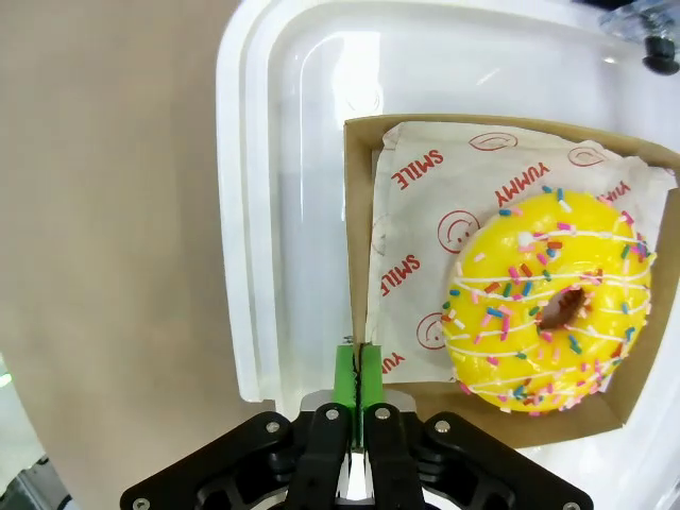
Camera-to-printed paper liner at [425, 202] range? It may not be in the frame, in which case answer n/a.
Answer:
approximately 13.5 cm
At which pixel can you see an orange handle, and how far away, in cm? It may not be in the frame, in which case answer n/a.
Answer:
n/a
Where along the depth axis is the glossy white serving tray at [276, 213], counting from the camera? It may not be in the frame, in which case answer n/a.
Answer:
approximately 14.7 cm
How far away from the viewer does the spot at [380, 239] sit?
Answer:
approximately 14.9 cm
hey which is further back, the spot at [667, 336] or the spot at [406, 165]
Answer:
the spot at [667, 336]
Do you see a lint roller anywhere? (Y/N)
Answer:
N
